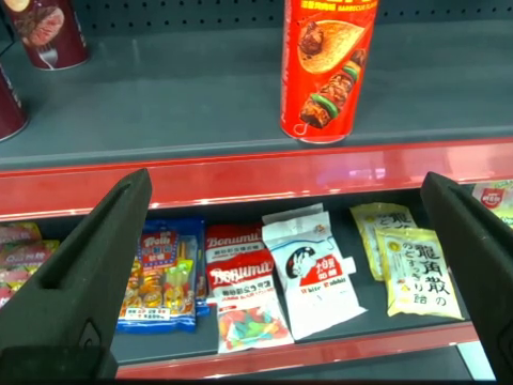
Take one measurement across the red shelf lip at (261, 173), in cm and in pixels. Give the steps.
Actual size ≈ 3.9 cm
Opposite edges: (260, 154), (264, 199)
Size in the image = sqrt((264 - 260)^2 + (199 - 154)^2) = 45 px
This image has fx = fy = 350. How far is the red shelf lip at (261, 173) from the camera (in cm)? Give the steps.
Distance from the camera = focal length * actual size / size in the image = 350 * 3.9 / 45 = 30.3 cm
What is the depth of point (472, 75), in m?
0.40
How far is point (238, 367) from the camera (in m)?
0.59
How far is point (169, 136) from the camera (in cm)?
30.2
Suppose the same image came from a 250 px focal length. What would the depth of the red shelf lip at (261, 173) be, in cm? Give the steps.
Distance from the camera = focal length * actual size / size in the image = 250 * 3.9 / 45 = 21.7 cm
